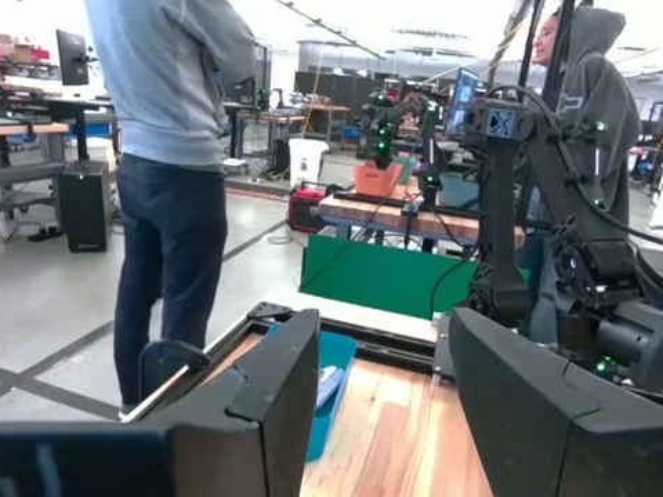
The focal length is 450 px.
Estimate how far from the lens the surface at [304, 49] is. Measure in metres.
5.31m
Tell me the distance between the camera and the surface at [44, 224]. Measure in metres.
3.73m
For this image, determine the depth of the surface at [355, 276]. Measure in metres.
1.74m
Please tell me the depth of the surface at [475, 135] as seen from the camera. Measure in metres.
0.63m
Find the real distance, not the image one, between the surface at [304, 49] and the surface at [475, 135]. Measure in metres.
5.20m
